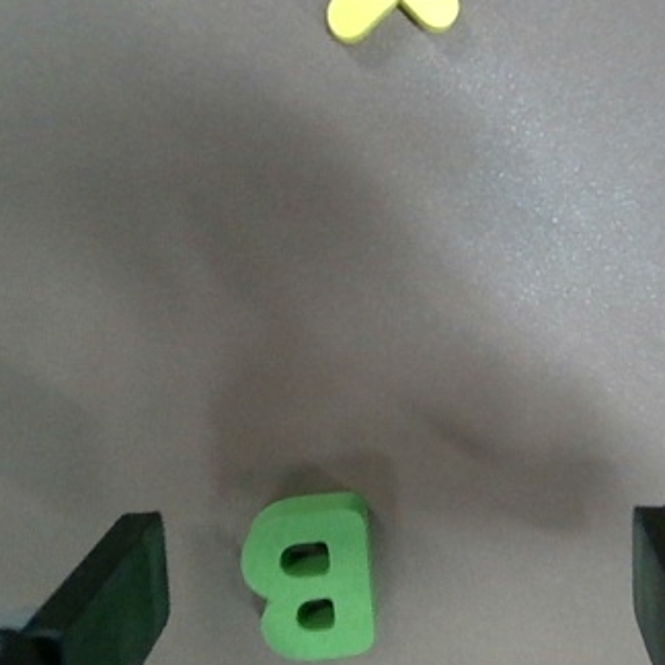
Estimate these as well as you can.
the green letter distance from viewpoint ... 15.7 centimeters.
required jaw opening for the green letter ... 2.4 centimeters.
